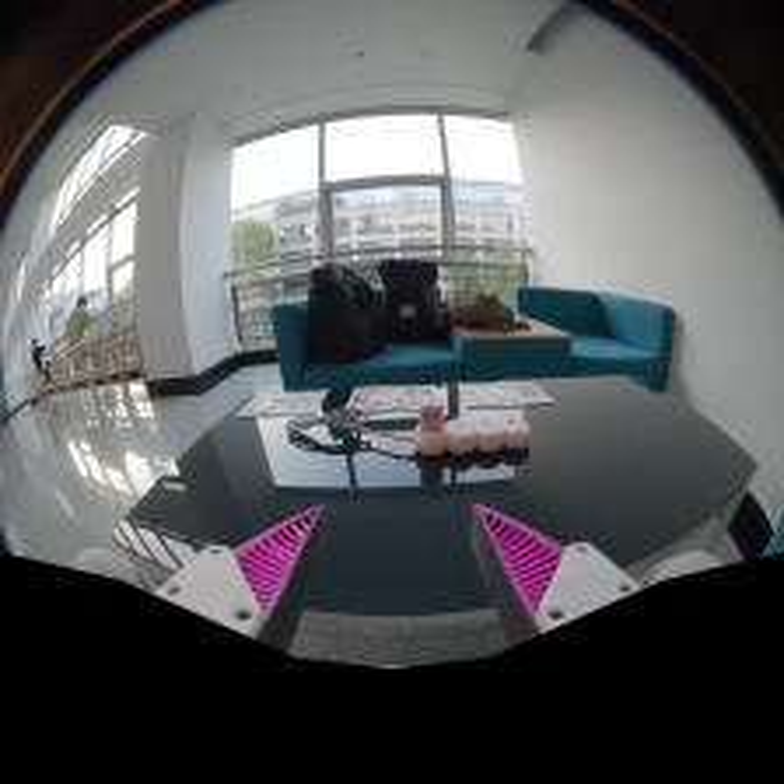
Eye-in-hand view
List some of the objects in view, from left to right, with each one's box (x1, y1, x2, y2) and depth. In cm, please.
1. teal sofa: [273, 298, 462, 392], 116.5 cm
2. black backpack: [308, 262, 385, 364], 112.5 cm
3. black backpack: [378, 259, 444, 343], 148.2 cm
4. pink power strip: [413, 402, 528, 455], 48.8 cm
5. brown bag: [452, 294, 514, 332], 116.8 cm
6. teal sofa: [514, 287, 676, 392], 144.4 cm

